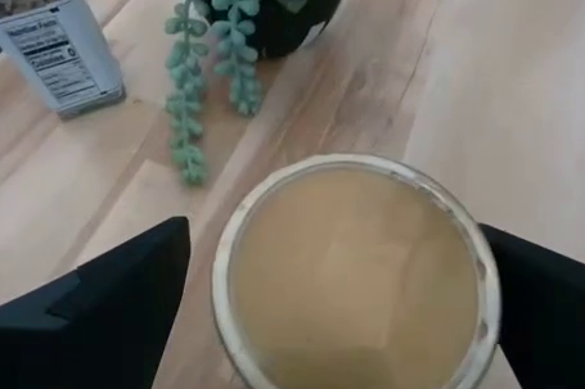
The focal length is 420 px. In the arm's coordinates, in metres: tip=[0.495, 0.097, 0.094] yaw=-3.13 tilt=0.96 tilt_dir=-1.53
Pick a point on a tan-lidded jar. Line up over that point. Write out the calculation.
Tan-lidded jar: at (352, 274)
Spot straight below the gripper: (330, 238)
Gap right in the image ≈ 0.003 m
Gap up in the image ≈ -0.014 m
Image right, in the arm's axes = (cos(yaw), sin(yaw)) = (cos(-3.13), sin(-3.13)) = (-1.000, -0.012)
Image up, in the arm's axes = (-sin(yaw), cos(yaw)) = (0.012, -1.000)
Move = gap right × image right + gap up × image up = 0.003 × (-1.000, -0.012) + (-0.014) × (0.012, -1.000) = (-0.003, 0.014) m
Target = tip + move = (0.495, 0.097) + (-0.003, 0.014) = (0.492, 0.111) m
Distance to move = √((-0.003)² + 0.014²) = 0.014 m
Already lined up (within 0.02 m)? 0.014 < 0.02, so yes
